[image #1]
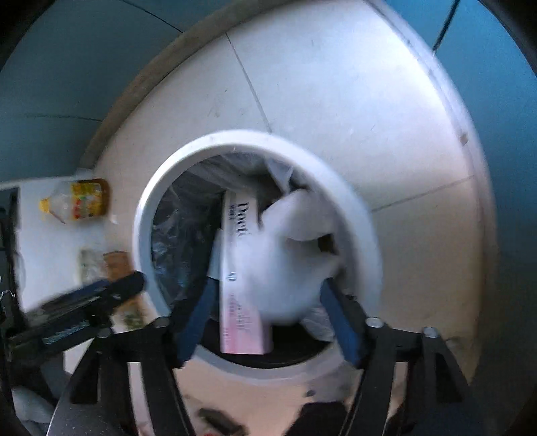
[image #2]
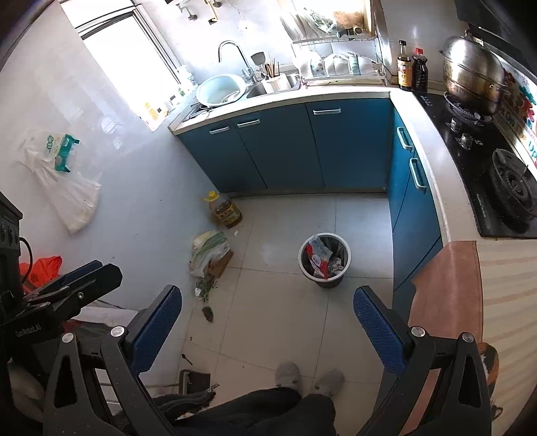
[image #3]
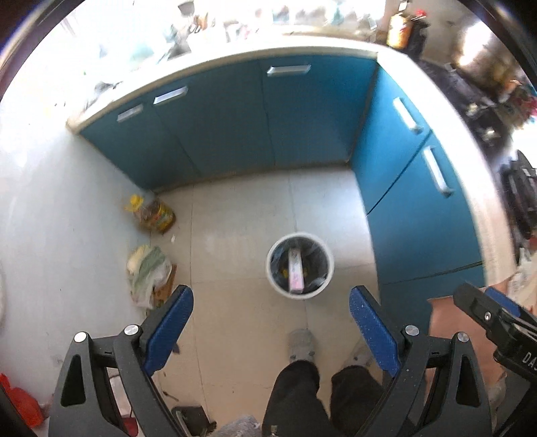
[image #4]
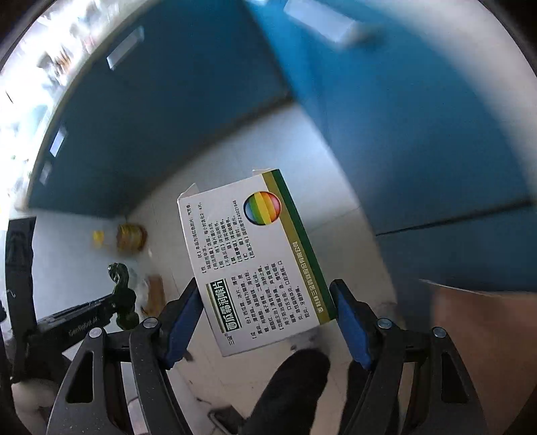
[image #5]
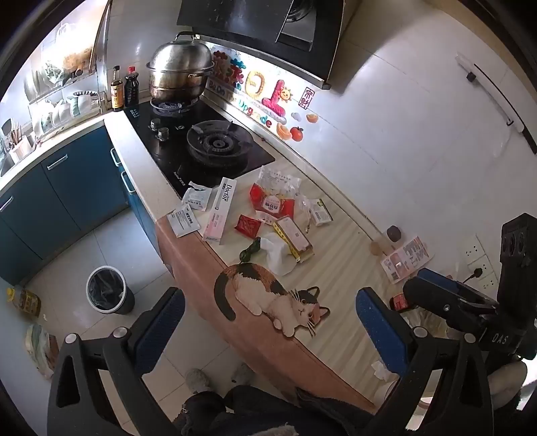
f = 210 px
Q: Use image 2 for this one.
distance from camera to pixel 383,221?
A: ~116.0 centimetres.
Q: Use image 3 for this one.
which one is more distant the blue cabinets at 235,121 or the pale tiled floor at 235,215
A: The pale tiled floor.
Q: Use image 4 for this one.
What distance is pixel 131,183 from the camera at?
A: ~88.6 centimetres.
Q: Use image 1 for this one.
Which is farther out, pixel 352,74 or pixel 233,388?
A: Pixel 233,388.
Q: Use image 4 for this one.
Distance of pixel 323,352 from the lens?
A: ~72.4 centimetres.
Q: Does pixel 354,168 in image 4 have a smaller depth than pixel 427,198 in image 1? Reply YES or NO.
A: NO.
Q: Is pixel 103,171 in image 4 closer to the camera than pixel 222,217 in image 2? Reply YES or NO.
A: YES.
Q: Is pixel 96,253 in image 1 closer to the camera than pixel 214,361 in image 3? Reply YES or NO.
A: YES.
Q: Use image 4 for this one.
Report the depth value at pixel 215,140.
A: ~91.4 centimetres.
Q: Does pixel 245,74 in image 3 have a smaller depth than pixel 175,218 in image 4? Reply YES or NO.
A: YES.
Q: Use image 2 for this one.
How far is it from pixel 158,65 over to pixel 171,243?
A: ~124.5 centimetres.
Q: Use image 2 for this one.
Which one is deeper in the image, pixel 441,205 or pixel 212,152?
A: Pixel 212,152.
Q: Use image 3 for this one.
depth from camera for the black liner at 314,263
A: ~84.4 centimetres.
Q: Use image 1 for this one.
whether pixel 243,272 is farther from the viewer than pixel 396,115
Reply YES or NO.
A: NO.
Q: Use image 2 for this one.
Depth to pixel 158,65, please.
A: ~95.6 centimetres.
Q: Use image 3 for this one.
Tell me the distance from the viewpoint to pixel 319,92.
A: ~61.8 centimetres.
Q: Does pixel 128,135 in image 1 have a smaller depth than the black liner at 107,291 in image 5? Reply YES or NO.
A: YES.
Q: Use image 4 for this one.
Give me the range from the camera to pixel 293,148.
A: ~80.7 centimetres.
